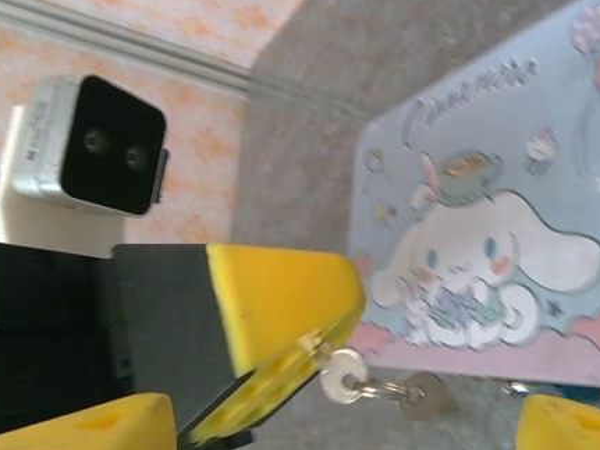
Query: In this photo, would you say the small silver key @ (343, 374) is down or up from the cartoon-printed tin @ (563, 165)?
Result: down
Query: If the robot picked up the cartoon-printed tin @ (563, 165), which horizontal direction would it need to carry it to reach the small silver key @ (343, 374)?
Result: left
Query: Assess: does a 7 centimetres forward motion of the gripper leave the fingertips short of the small silver key @ (343, 374)? Answer yes or no.
Result: no
